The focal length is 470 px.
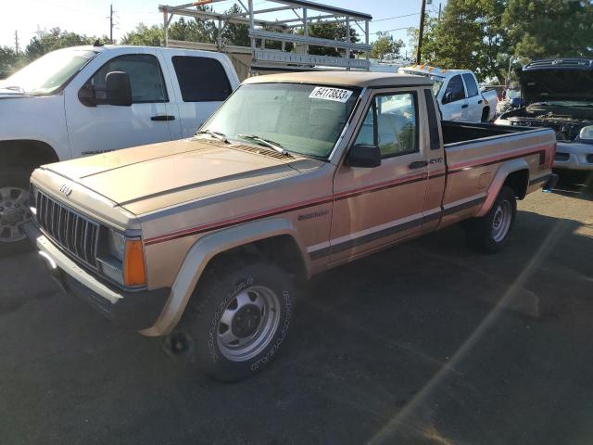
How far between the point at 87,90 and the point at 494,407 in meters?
4.61

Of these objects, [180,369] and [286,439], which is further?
[180,369]

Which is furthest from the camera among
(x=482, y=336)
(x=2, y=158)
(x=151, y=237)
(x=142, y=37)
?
(x=142, y=37)

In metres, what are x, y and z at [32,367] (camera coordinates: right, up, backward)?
(-1.72, -0.95, -3.07)

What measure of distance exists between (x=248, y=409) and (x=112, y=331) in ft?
4.48

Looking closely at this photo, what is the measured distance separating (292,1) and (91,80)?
5.13 meters

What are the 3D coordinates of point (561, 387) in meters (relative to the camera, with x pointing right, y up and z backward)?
(1.72, -1.07, -3.04)

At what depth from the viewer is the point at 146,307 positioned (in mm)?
2451

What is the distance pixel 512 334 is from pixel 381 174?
5.33 feet

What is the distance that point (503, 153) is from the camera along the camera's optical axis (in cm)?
491

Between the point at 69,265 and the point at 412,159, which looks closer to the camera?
the point at 69,265

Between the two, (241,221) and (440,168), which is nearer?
(241,221)

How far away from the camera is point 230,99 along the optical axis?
4.21m

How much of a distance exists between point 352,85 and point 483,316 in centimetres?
218

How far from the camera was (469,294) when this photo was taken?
4.34m

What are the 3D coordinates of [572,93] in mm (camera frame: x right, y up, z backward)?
(5339, 2504, -9102)

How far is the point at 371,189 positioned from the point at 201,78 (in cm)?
329

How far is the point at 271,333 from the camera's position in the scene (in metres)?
3.16

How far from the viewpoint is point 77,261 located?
2.86 metres

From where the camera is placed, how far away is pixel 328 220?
3273 millimetres

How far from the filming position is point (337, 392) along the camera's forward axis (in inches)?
115

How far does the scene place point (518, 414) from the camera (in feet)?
9.12

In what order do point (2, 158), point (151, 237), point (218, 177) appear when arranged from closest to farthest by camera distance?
1. point (151, 237)
2. point (218, 177)
3. point (2, 158)
